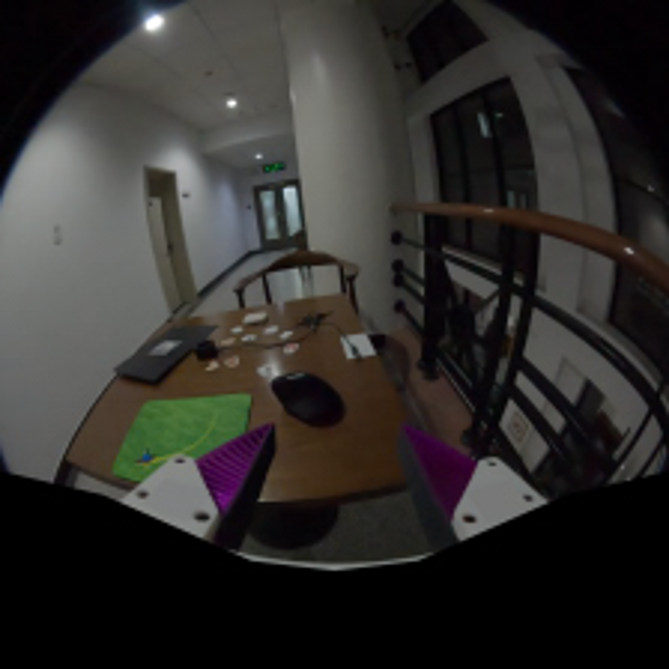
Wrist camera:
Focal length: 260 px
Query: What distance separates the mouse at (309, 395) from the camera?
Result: 37.9cm
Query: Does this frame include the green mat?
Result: yes
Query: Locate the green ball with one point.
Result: no green ball visible
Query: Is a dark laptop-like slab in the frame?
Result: yes
